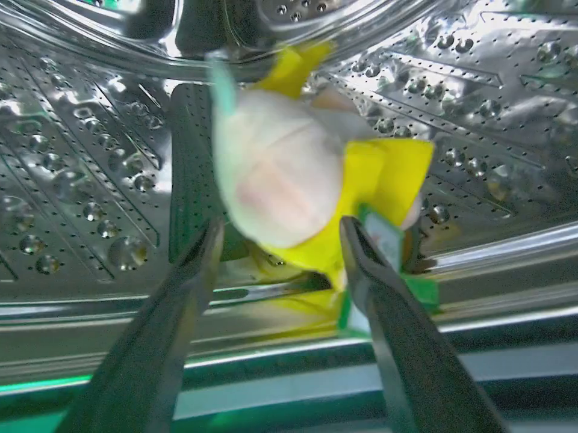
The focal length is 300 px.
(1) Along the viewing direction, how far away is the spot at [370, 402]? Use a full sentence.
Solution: From the viewpoint of this photo, the spot at [370, 402] is 11.4cm away.
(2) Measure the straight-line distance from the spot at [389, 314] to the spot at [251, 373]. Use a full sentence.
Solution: The distance separating the spot at [389, 314] and the spot at [251, 373] is roughly 7.5cm.
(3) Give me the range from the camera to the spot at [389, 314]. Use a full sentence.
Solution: The estimated depth of the spot at [389, 314] from the camera is 6.8cm.
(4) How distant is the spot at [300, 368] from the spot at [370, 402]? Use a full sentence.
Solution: The spot at [370, 402] and the spot at [300, 368] are 3.0cm apart.
